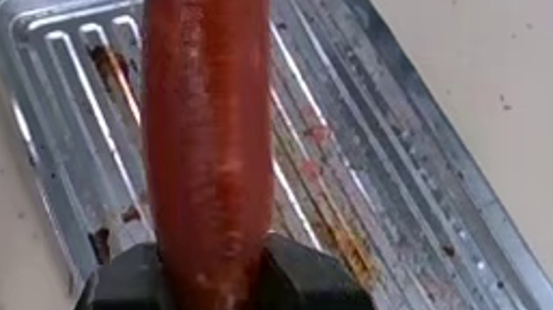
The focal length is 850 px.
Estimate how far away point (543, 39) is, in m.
0.33
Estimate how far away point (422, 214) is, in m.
0.28
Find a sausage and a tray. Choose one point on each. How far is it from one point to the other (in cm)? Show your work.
Sausage: at (207, 39), depth ≈ 9.5 cm
Tray: at (384, 190), depth ≈ 28.0 cm
Difference in the image plane ≈ 6.9 cm
Depth difference = 28.0 - 9.5 = 18.5 cm
Straight-line distance = √(difference in the image plane² + depth difference²) = √(6.9² + 18.5²) = 19.7 cm
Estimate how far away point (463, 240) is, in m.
0.28
